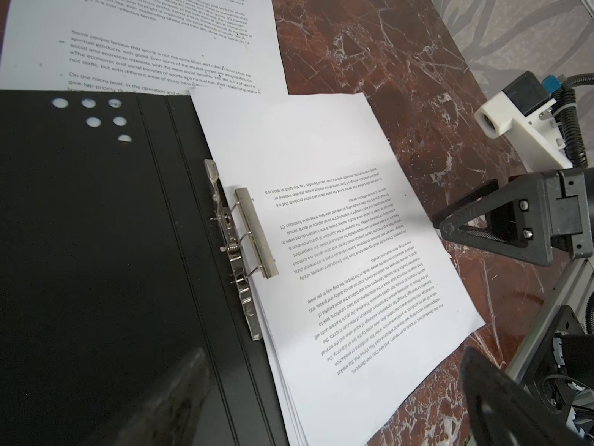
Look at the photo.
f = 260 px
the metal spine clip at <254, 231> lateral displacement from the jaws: 5.7 cm to the left
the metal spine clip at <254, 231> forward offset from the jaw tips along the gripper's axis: 10.6 cm
